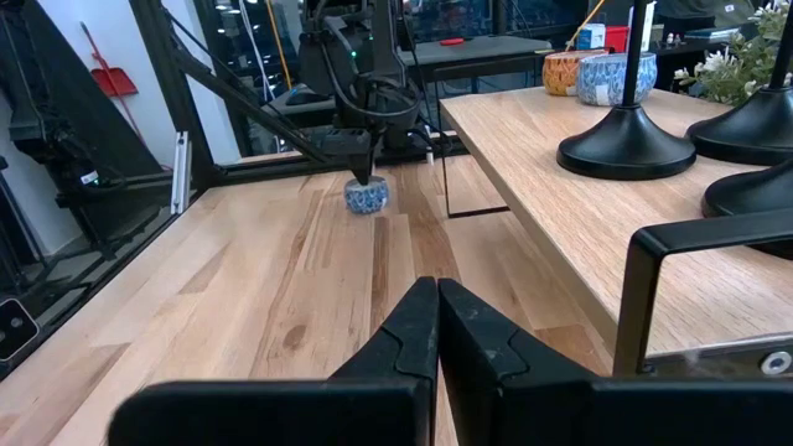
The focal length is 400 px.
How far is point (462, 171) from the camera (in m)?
0.663
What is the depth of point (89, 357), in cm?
35.2
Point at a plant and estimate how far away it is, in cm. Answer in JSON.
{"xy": [734, 73], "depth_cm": 28.9}
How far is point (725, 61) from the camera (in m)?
0.291
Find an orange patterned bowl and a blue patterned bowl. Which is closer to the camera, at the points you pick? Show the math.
Orange patterned bowl: at (560, 68), depth ≈ 38.5 cm
Blue patterned bowl: at (364, 197), depth ≈ 54.2 cm
Depths: 38.5 < 54.2
Answer: orange patterned bowl
